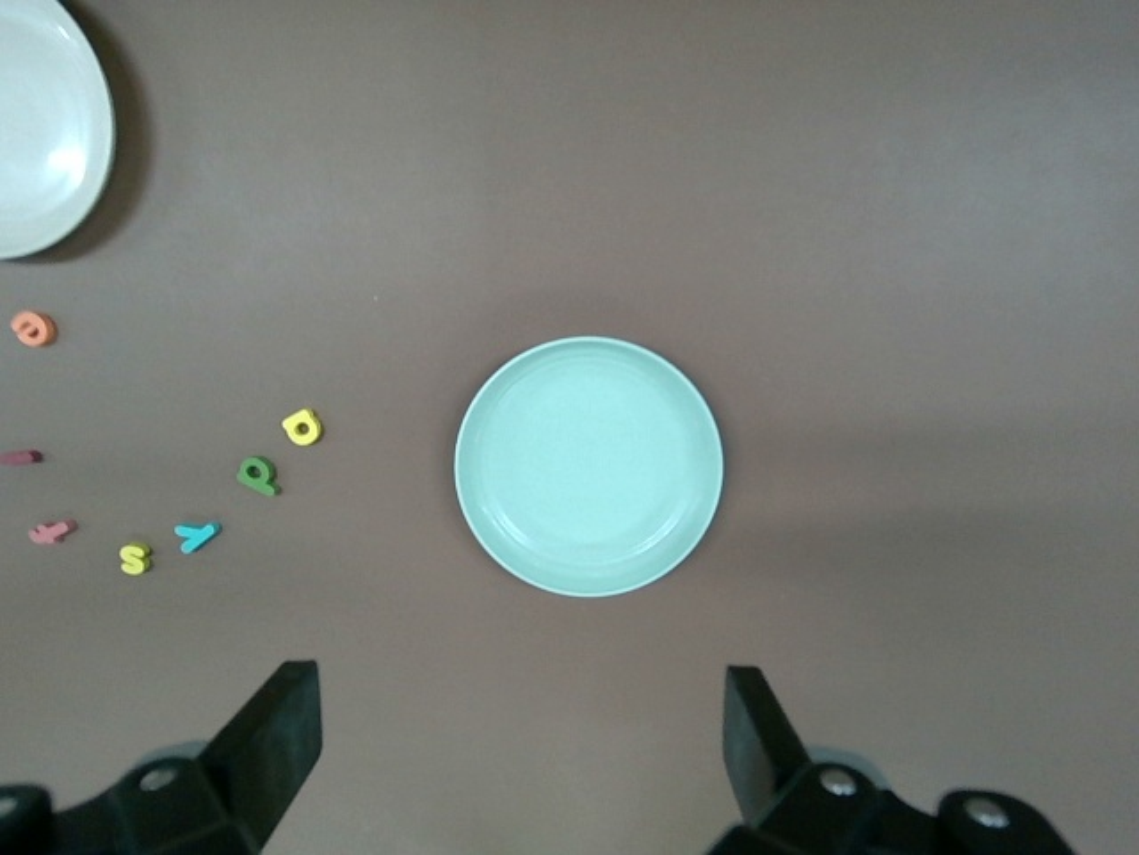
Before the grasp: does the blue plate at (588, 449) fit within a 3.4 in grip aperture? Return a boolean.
False
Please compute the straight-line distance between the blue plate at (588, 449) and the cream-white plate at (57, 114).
0.458 m
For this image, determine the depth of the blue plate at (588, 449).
0.530 m
